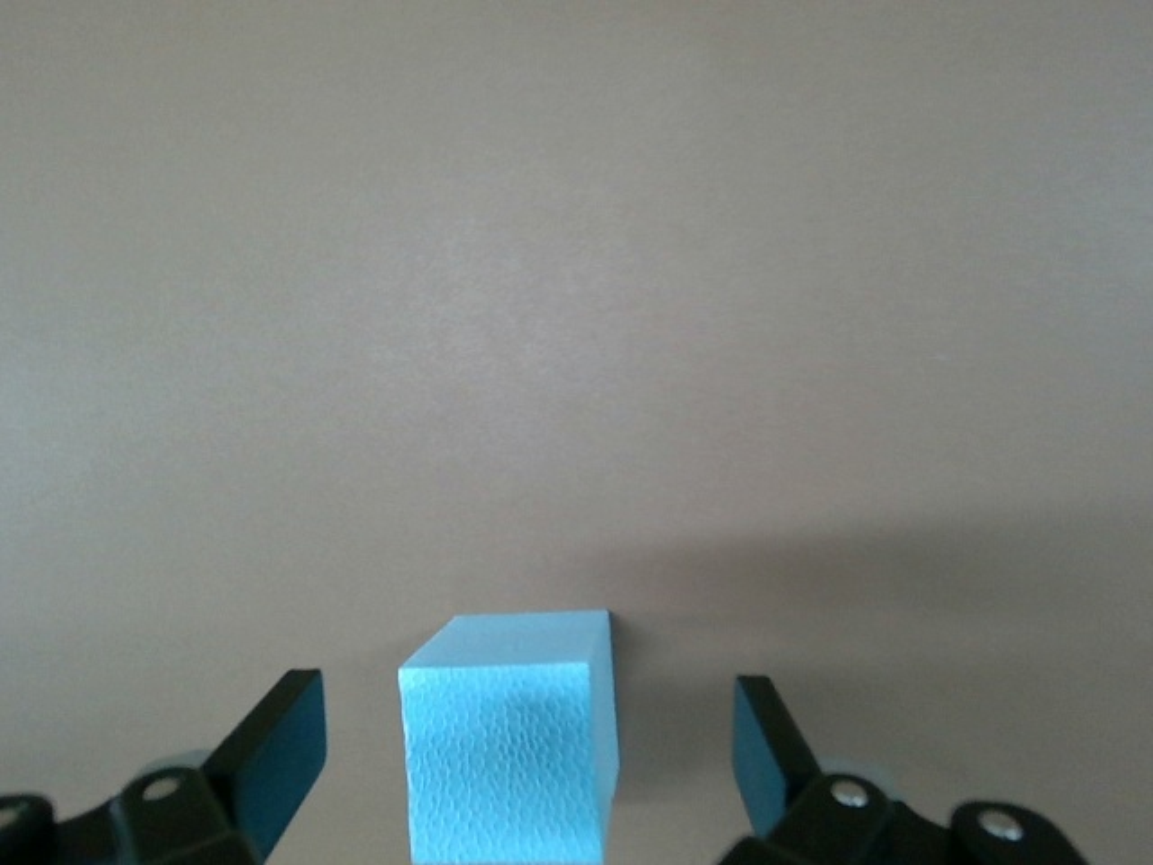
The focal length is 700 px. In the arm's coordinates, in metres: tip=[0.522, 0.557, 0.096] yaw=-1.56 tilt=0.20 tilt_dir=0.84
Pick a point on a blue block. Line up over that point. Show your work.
Blue block: at (510, 739)
Going straight down, the gripper lands at: (570, 630)
Gap right in the picture ≈ -0.013 m
Gap up in the picture ≈ -0.026 m
Picture right, in the arm's axes = (cos(yaw), sin(yaw)) = (cos(-1.56), sin(-1.56)) = (0.011, -1.000)
Picture up, in the arm's axes = (-sin(yaw), cos(yaw)) = (1.000, 0.011)
Move = gap right × picture right + gap up × picture up = -0.013 × (0.011, -1.000) + (-0.026) × (1.000, 0.011) = (-0.026, 0.013) m
Target = tip + move = (0.522, 0.557) + (-0.026, 0.013) = (0.496, 0.570) m
Length of the move = √((-0.026)² + 0.013²) = 0.029 m
Lined up before the move (within 0.02 m)? 0.029 ≥ 0.02, so no
